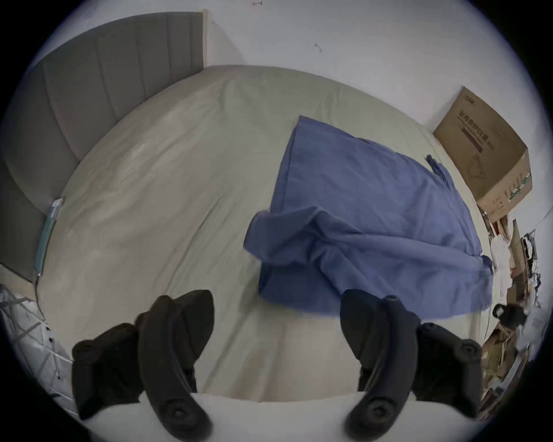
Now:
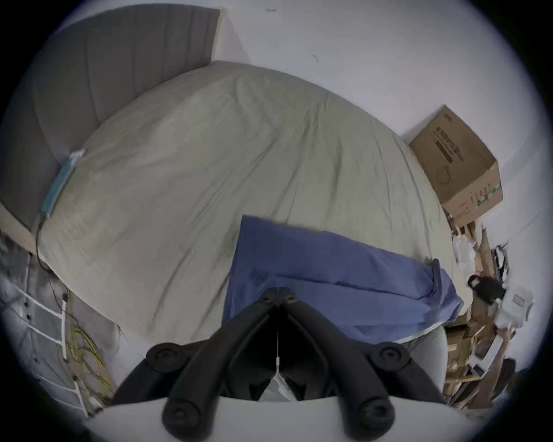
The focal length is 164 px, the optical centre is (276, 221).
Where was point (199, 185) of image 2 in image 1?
[161, 250]
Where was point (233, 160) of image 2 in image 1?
[208, 200]
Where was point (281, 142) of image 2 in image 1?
[283, 155]
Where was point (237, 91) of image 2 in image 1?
[225, 94]
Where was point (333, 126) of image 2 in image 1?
[352, 122]
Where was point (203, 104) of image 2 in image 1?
[181, 119]
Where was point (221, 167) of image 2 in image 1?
[191, 216]
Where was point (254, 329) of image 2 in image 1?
on the gripper
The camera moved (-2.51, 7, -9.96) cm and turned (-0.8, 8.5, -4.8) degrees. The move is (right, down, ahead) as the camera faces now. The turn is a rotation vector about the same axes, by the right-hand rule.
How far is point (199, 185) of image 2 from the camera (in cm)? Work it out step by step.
In image 1: (161, 250)
Lens distortion: too large to triangulate
Estimated depth ≈ 21.9 cm
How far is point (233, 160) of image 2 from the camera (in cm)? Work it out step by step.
In image 1: (208, 200)
Lens distortion: small
Without the rotation = (208, 200) rotated by (0.8, -8.5, 4.8) degrees = (180, 189)
Parallax in x = 180 − 233 = -53 px
Pixels from centre = 180 − 276 = -96 px
Depth = (focal length × move right − pixels from centre × move ahead) ÷ parallax = (164 × (-2.51) − (-96) × (-9.96)) ÷ (-53) = (-411.64 − 956.16) ÷ (-53) = -1367.8 ÷ (-53) = 25.8 cm
